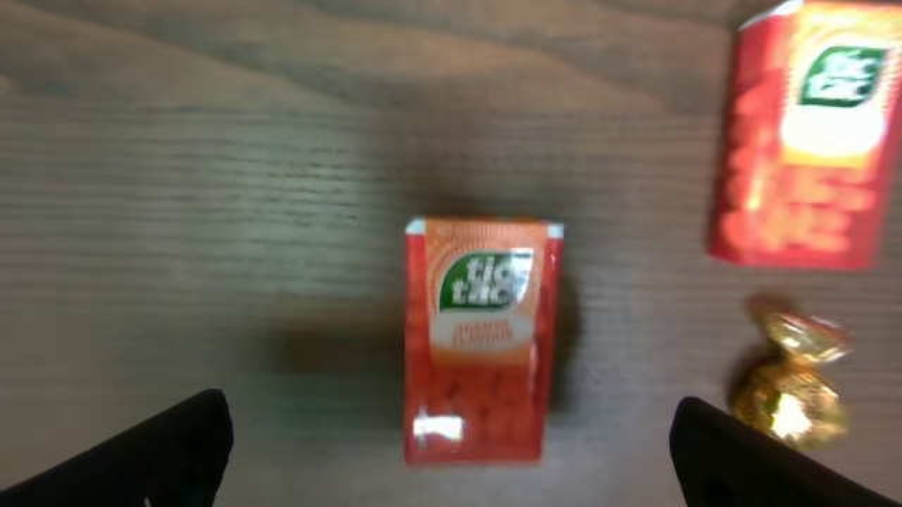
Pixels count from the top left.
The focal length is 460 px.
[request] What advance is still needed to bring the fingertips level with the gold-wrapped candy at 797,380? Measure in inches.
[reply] 1.3 inches
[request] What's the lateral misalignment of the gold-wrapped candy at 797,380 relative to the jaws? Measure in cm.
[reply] 9.6 centimeters right
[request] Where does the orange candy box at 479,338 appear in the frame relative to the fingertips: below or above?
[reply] Above
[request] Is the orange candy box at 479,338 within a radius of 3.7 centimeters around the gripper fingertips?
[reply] Yes
